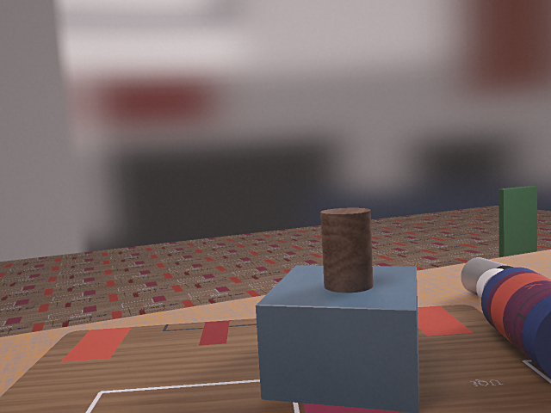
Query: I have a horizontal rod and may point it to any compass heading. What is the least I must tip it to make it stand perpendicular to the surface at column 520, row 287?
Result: 57 deg
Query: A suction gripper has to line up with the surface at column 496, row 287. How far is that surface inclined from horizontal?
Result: 53 deg
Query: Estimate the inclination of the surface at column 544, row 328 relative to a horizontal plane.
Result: 89 deg
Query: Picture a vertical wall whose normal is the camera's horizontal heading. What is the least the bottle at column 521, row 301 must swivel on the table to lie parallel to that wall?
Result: 88 deg
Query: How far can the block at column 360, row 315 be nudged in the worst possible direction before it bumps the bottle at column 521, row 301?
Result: 0.046 metres
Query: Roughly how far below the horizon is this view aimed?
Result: 6 deg
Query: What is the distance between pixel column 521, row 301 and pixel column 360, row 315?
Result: 0.111 metres
